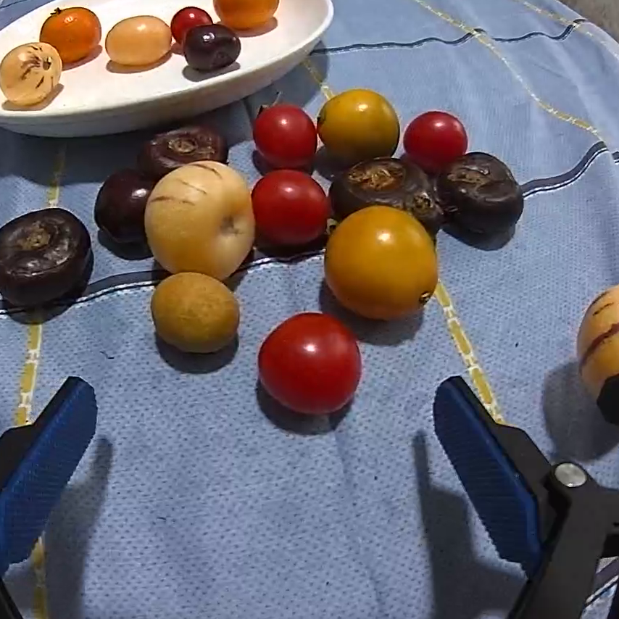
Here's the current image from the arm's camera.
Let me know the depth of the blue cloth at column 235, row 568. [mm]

Maybe 105 mm.

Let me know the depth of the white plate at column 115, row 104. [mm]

Maybe 180 mm.

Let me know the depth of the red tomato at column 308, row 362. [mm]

Maybe 121 mm.

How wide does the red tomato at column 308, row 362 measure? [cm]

Somewhere near 3.0 cm.

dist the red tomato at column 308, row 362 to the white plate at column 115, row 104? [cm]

Roughly 13.7 cm.

